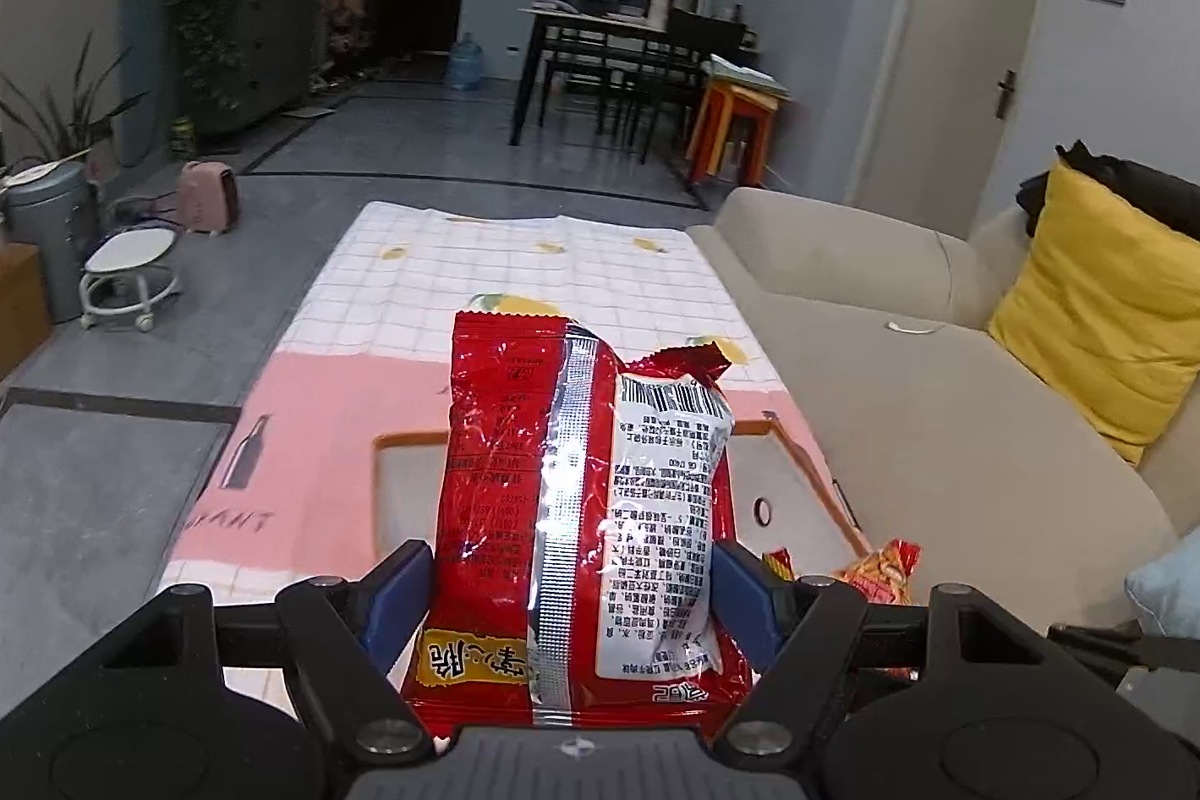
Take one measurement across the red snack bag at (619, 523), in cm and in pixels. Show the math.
Real size ≈ 7.0 cm
Edge pixels: (438, 523), (732, 523)
Size in pixels = 732 − 438 = 294 px
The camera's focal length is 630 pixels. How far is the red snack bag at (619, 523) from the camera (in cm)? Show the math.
Depth = focal length × real size / size in pixels = 630 × 7.0 / 294 = 15.0 cm
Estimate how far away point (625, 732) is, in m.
0.06
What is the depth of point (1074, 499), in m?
0.62
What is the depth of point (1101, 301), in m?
0.76
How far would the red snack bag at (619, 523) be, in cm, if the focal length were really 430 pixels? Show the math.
Depth = focal length × real size / size in pixels = 430 × 7.0 / 294 = 10.2 cm
